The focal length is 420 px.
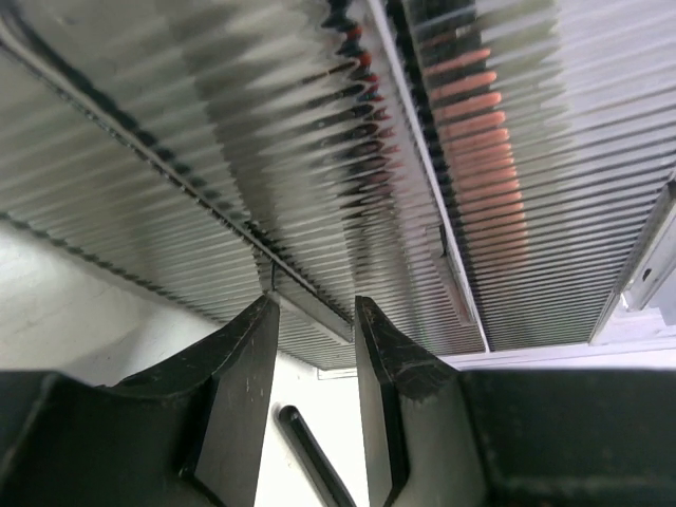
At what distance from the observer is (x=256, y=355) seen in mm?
102

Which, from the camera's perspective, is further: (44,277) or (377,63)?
(44,277)

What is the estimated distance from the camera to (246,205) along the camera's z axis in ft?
0.340

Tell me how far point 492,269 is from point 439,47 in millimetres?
92

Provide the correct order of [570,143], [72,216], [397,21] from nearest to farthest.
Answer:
[397,21]
[570,143]
[72,216]

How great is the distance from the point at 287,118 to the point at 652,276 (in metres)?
0.127

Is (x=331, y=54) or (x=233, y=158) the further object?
(x=233, y=158)

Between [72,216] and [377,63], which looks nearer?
[377,63]

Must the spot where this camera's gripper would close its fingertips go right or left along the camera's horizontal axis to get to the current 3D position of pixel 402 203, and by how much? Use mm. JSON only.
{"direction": "right", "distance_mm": 23}

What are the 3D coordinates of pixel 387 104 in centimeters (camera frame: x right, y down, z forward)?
(1.0, -2.8, 7.5)

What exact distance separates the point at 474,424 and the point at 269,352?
0.321 feet

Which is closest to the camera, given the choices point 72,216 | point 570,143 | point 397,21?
point 397,21

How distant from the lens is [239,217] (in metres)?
0.108

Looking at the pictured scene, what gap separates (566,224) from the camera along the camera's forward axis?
11.3cm

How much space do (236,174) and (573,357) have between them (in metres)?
0.219

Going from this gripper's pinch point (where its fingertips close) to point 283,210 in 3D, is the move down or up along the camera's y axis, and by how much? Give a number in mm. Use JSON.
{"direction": "up", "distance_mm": 29}

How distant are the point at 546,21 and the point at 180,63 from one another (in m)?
0.057

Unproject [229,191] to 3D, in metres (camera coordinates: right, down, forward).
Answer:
(-0.024, -0.016, 0.098)

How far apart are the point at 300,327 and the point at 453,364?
99mm

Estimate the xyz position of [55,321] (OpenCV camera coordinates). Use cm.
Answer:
(-7.7, 1.8, 11.6)

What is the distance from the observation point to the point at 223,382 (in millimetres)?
75

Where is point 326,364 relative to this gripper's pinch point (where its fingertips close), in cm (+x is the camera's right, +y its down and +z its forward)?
(0.3, 5.2, 11.7)

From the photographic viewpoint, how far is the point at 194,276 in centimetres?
14.1

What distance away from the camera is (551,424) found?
0.102ft

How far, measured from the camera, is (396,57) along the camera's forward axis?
0.217 ft

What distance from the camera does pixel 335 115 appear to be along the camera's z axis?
0.253 ft

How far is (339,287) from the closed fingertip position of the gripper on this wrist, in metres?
0.011
